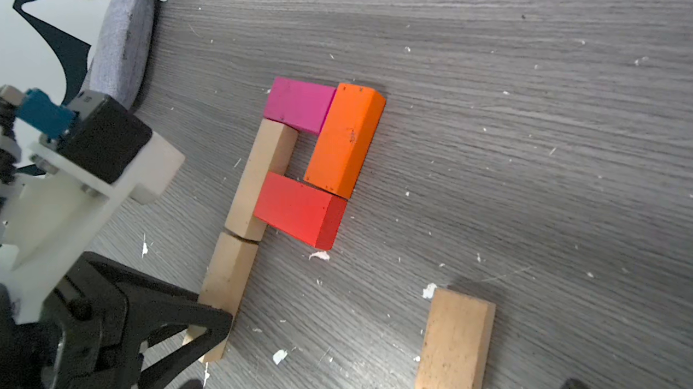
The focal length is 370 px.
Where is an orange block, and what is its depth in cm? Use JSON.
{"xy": [358, 103], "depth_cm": 21.1}
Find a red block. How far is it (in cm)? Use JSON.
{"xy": [296, 208], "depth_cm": 21.8}
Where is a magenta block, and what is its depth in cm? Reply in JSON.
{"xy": [300, 101], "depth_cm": 23.8}
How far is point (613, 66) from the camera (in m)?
0.16
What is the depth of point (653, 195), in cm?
13.9
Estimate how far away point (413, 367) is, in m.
0.17
